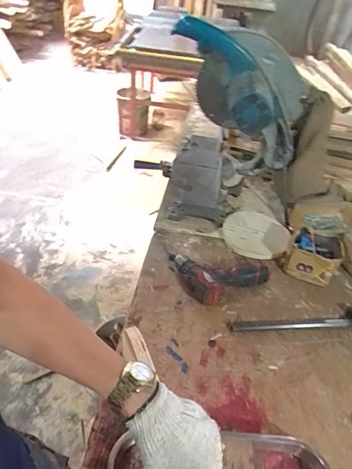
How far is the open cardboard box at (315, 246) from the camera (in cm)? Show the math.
Endpoints: (330, 196), (311, 284)
Physical size: about 23.3 cm
Size in pixels = sqrt((330 - 311)^2 + (284 - 196)^2) = 90 px
Focal length: about 360 px
Depth = focal length * physical size / size in pixels = 360 * 23.3 / 90 = 93.2 cm
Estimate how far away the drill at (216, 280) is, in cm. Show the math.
Endpoints: (168, 259), (269, 270)
Physical size: about 23.3 cm
Size in pixels = sqrt((269 - 168)^2 + (270 - 259)^2) = 102 px
Depth = focal length * physical size / size in pixels = 360 * 23.3 / 102 = 82.2 cm
